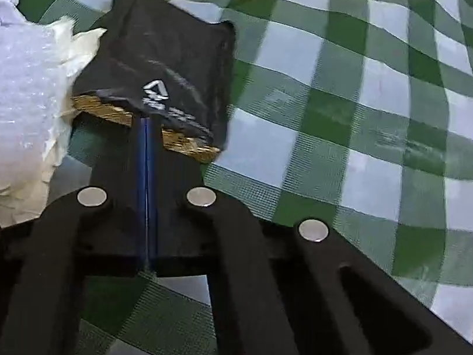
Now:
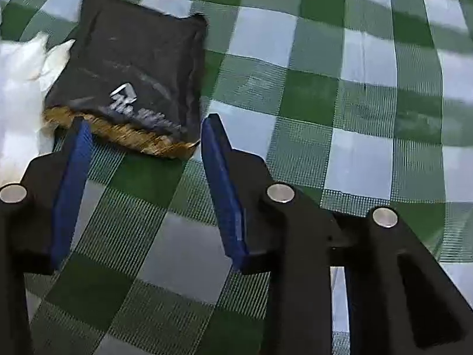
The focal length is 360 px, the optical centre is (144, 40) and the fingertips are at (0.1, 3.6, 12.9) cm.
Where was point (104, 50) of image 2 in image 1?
[137, 43]
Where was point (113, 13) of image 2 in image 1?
[148, 8]
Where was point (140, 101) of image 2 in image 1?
[171, 100]
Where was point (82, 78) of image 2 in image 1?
[114, 68]
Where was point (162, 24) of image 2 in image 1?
[195, 27]
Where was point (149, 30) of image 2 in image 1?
[182, 30]
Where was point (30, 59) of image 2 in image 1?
[56, 41]
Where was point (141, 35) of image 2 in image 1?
[174, 34]
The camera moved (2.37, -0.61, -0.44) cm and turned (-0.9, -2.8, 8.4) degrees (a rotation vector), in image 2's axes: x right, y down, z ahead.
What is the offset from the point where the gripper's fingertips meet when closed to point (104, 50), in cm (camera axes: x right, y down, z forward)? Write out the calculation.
Same point in image 1: (137, 43)
Lens distortion: small
With the camera's turn undone = (137, 43) rotated by (0.9, 2.8, -8.4) degrees = (155, 37)
Parallax in x = 155 - 104 = 51 px
Pixels from centre = 155 - 144 = 11 px
Depth = (focal length × move right - pixels from centre × move ahead) / parallax = (360 × 2.37 - 11 × (-0.44)) / 51 = (853.2 - (-4.84)) / 51 = 858.04 / 51 = 16.8 cm
Right of the camera = (x - centre x) × depth / focal length = (104 - 144) × 16.8 / 360 = -1.9 cm
Down from the camera = (y - centre y) × depth / focal length = (50 - 40) × 16.8 / 360 = 0.5 cm
Offset = (right, down, depth) - fingertips = (-1.9, 0.5, 16.8) - (0.1, 3.6, 12.9) = (-2.0, -3.1, 3.9) cm
Between the fingers? no
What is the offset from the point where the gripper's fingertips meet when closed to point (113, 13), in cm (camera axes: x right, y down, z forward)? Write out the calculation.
Same point in image 1: (148, 8)
Lens distortion: small
With the camera's turn undone = (148, 8) rotated by (0.9, 2.8, -8.4) degrees = (160, 1)
Parallax in x = 160 - 113 = 47 px
Pixels from centre = 160 - 144 = 16 px
Depth = (focal length × move right - pixels from centre × move ahead) / parallax = (360 × 2.37 - 16 × (-0.44)) / 47 = (853.2 - (-7.04)) / 47 = 860.24 / 47 = 18.3 cm
Right of the camera = (x - centre x) × depth / focal length = (113 - 144) × 18.3 / 360 = -1.6 cm
Down from the camera = (y - centre y) × depth / focal length = (13 - 40) × 18.3 / 360 = -1.4 cm
Offset = (right, down, depth) - fingertips = (-1.6, -1.4, 18.3) - (0.1, 3.6, 12.9) = (-1.7, -5.0, 5.4) cm
Between the fingers? no
